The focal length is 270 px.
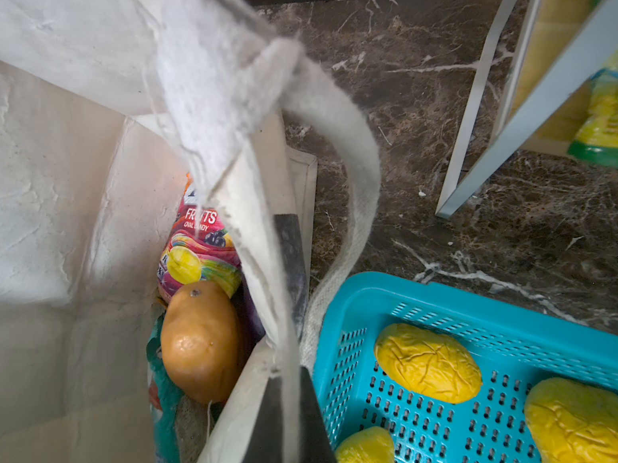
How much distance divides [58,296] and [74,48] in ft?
0.592

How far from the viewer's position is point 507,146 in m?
0.146

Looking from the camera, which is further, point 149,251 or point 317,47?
point 317,47

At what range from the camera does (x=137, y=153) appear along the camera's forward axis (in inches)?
9.31

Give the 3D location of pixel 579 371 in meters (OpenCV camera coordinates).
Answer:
(0.195, 0.095, 0.209)

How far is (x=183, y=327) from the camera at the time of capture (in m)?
0.174

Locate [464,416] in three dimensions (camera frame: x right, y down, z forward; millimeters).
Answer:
(143, 161, 260)

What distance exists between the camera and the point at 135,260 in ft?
0.826

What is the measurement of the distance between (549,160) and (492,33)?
14.8cm

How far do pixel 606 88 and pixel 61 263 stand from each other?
13.17 inches

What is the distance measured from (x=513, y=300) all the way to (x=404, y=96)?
0.235 metres

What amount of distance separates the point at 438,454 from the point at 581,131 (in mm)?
274

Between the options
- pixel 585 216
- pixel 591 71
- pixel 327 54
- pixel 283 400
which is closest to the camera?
pixel 283 400

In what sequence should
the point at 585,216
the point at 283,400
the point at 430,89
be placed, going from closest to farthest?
the point at 283,400, the point at 585,216, the point at 430,89

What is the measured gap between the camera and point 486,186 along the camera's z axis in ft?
0.964

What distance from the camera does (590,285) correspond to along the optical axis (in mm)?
262

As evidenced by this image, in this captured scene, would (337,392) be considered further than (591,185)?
No

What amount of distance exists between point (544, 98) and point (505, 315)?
0.407ft

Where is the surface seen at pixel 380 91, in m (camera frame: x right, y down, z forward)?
(0.086, -0.161, 0.336)

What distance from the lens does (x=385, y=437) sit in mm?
255

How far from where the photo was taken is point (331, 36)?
0.364 m

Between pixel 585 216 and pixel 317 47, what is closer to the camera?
pixel 585 216

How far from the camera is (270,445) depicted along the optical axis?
0.061m
